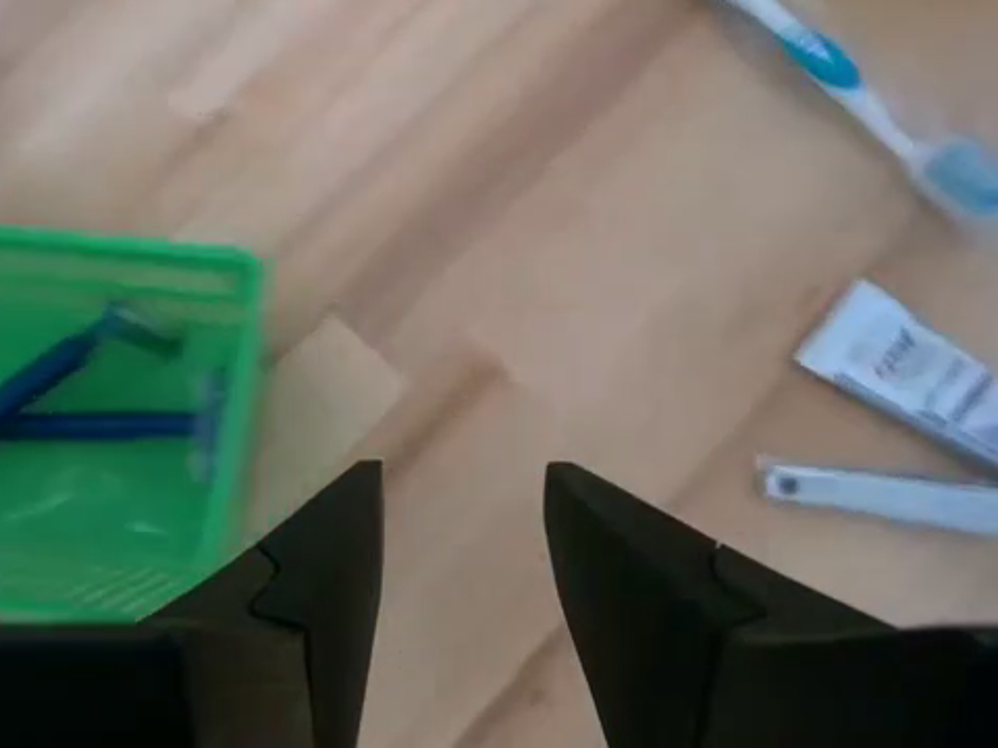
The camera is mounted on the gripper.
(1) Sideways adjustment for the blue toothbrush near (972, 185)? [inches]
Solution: Probably 7.3 in to the right.
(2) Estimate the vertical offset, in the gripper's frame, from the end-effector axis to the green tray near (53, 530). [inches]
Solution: You'd move 3.0 in down.
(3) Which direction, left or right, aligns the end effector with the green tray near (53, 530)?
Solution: Should be left.
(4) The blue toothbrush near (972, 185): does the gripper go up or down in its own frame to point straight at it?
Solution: Shift up.
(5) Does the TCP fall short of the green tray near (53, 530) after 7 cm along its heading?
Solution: yep
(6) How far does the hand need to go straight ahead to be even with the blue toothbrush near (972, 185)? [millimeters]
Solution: Roughly 145 mm.
